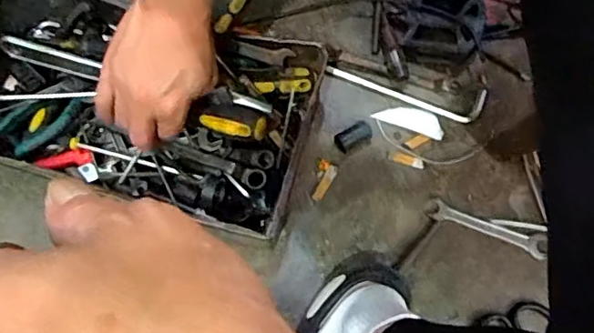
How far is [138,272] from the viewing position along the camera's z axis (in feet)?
0.421

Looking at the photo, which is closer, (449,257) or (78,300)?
(78,300)

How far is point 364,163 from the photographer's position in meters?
0.681

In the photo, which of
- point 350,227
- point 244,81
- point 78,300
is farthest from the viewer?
point 350,227

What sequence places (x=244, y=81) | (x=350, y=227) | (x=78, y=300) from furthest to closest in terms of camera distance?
1. (x=350, y=227)
2. (x=244, y=81)
3. (x=78, y=300)

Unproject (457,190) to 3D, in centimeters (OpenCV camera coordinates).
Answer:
(19.2, 2.9, 67.9)

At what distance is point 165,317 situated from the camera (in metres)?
0.116

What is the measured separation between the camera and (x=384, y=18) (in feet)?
2.306

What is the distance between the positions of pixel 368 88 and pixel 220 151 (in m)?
0.208

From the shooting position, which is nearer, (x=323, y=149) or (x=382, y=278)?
(x=382, y=278)

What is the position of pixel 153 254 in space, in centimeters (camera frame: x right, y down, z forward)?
(-3.4, 2.1, 13.4)

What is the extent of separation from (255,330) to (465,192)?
1.975ft

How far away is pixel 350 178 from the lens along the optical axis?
675mm

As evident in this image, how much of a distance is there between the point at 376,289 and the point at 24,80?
0.451m

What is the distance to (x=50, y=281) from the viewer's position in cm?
12.9

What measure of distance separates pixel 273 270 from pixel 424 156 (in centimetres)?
22.4

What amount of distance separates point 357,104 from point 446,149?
0.396 ft

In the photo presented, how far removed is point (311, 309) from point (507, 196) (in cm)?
27.1

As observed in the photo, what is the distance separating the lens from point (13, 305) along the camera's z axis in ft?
0.421

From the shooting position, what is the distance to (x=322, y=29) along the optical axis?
725 mm

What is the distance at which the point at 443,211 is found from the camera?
660 millimetres

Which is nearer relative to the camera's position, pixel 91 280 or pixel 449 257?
pixel 91 280

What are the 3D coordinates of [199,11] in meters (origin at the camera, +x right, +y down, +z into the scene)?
(-0.078, -0.124, 0.454)
